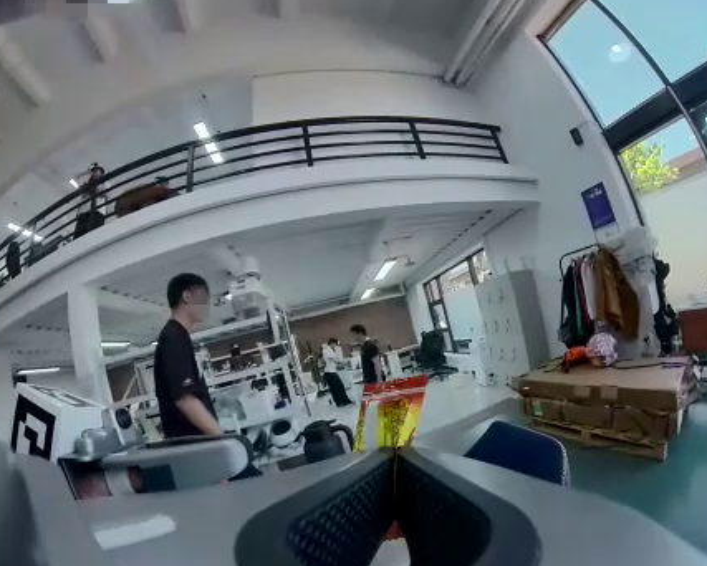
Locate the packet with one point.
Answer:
[391, 407]

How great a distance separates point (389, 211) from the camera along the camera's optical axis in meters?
2.48

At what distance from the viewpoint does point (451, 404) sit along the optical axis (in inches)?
131.25

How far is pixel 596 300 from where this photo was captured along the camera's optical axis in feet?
5.30

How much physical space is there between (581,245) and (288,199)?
3.10 meters

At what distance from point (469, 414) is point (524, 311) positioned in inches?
61.54

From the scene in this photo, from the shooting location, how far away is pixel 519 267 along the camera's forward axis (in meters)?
3.21

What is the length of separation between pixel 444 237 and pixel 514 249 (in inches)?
52.99

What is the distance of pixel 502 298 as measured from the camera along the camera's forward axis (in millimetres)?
3091

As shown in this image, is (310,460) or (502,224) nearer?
(310,460)

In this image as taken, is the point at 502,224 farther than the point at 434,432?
Yes

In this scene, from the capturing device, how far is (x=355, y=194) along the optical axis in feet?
7.72

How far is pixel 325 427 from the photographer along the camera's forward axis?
2.467 feet

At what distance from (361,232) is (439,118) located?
1.85 m

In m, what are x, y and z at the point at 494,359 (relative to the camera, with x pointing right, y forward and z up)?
(2.197, 3.392, -1.175)

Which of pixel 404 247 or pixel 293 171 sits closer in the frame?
pixel 293 171

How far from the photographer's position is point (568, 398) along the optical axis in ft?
4.18

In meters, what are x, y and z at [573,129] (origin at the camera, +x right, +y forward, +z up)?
(2.251, 1.935, 1.803)
